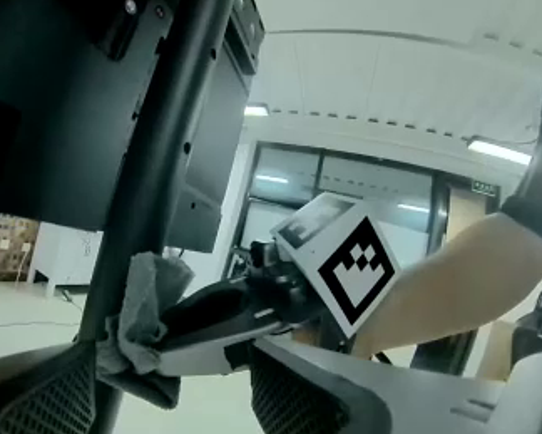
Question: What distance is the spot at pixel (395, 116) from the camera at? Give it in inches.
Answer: The spot at pixel (395, 116) sits 123.2in from the camera.

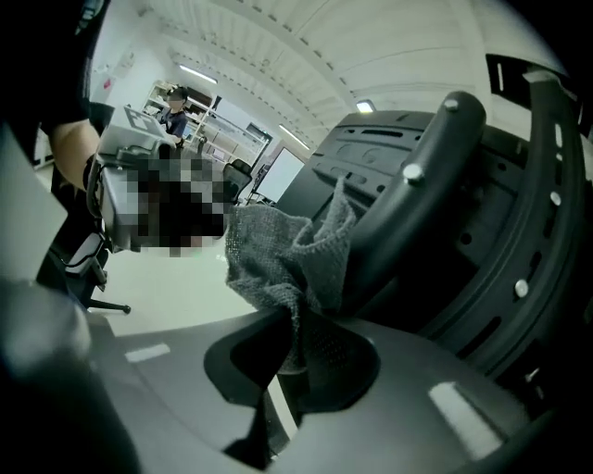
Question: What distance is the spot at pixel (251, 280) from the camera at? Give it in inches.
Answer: The spot at pixel (251, 280) sits 4.3in from the camera.

